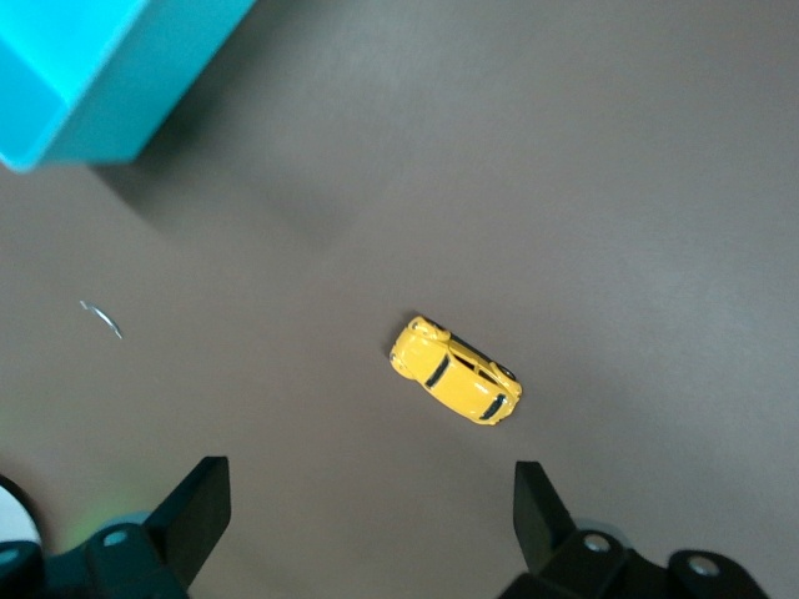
* **the yellow car width (real):** 5.1 cm.
* **length (the yellow car):** 10.7 cm.
* **the teal bin vs the yellow car closest:** The teal bin.
